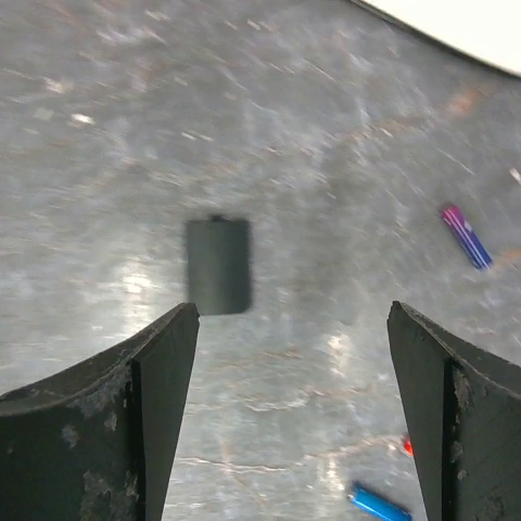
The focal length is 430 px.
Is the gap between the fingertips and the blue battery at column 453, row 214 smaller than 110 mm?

Nope

